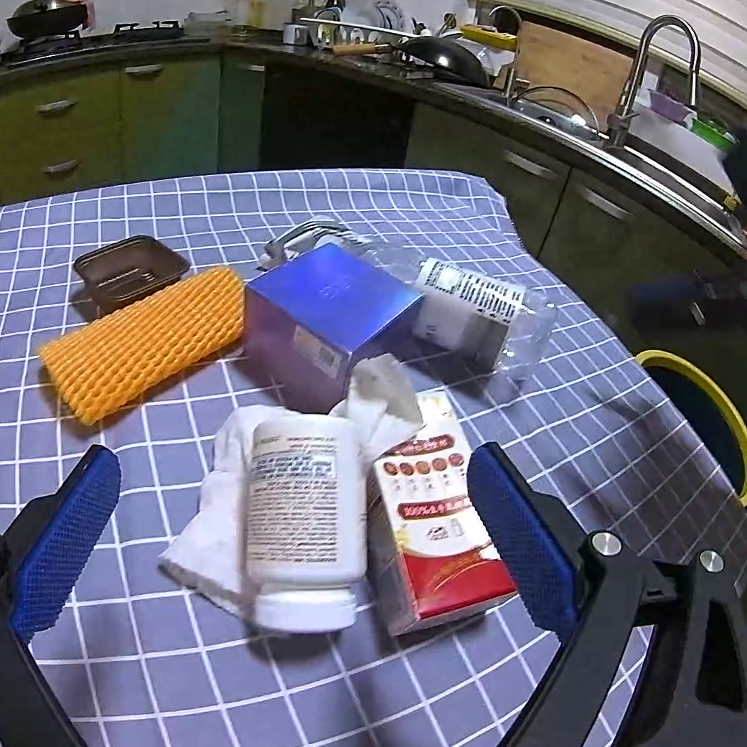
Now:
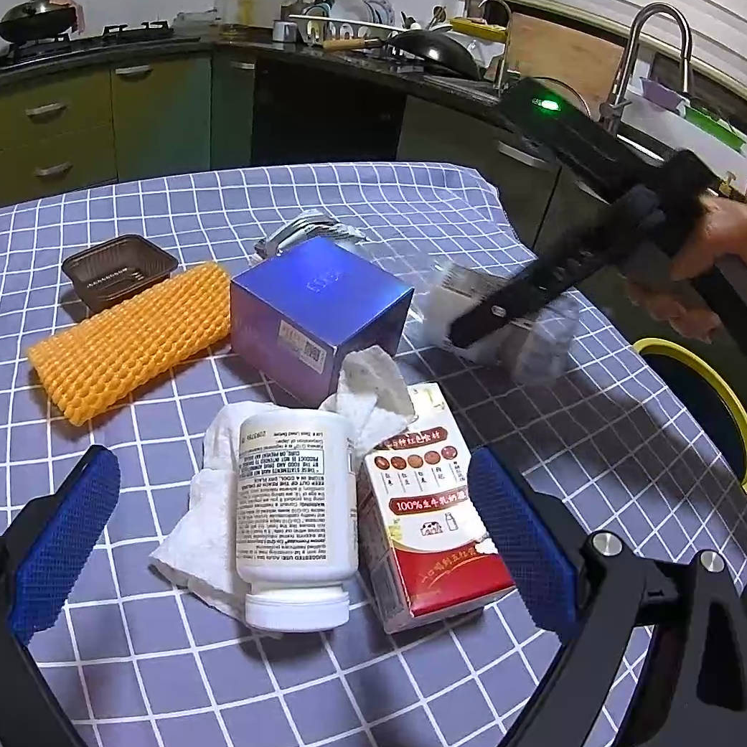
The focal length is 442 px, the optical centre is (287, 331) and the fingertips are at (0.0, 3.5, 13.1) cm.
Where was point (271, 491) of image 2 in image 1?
[284, 495]
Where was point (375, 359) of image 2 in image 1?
[386, 367]
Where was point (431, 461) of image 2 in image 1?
[438, 467]
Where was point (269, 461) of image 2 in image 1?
[282, 465]
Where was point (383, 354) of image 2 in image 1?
[394, 361]
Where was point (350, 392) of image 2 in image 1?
[360, 399]
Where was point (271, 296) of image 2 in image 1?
[286, 302]
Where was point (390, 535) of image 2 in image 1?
[397, 539]
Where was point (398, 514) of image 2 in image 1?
[406, 519]
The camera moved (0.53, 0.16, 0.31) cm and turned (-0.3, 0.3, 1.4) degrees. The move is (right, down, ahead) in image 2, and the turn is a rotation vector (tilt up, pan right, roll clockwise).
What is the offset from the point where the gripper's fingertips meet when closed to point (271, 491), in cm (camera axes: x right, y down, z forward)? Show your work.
Same point in image 1: (284, 495)
Lens distortion: small
With the camera's turn undone = (284, 495) rotated by (0.3, -0.3, -1.4) degrees = (286, 492)
Disparity in x = 286 - 271 = 15 px
Pixels from centre = 286 - 287 = -1 px
Depth = (focal length · move right - pixels from centre · move ahead) / disparity = (442 · 0.53 - (-1) · 0.31) / 15 = (234.26 - (-0.31)) / 15 = 234.57 / 15 = 15.6 cm
Right of the camera ≈ -0.6 cm
Down from the camera ≈ 5.9 cm
Offset = (right, down, depth) - fingertips = (-0.6, 5.9, 15.6) - (0.0, 3.5, 13.1) = (-0.6, 2.4, 2.5) cm
Between the fingers? no
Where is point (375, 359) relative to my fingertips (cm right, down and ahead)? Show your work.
Same point in image 1: (386, 367)
Lens distortion: small
With the camera's turn undone = (386, 367) rotated by (0.3, -0.3, -1.4) degrees = (384, 362)
Disparity in x = 384 - 375 = 9 px, too small to triangulate
Depth by eye ≈ 19.7 cm
Right of the camera = (x - centre x) · depth / focal length = (375 - 287) · 19.7 / 442 = 3.9 cm
Down from the camera = (y - centre y) · depth / focal length = (359 - 331) · 19.7 / 442 = 1.2 cm
Offset = (right, down, depth) - fingertips = (3.9, 1.2, 19.7) - (0.0, 3.5, 13.1) = (3.9, -2.3, 6.6) cm
Between the fingers? no
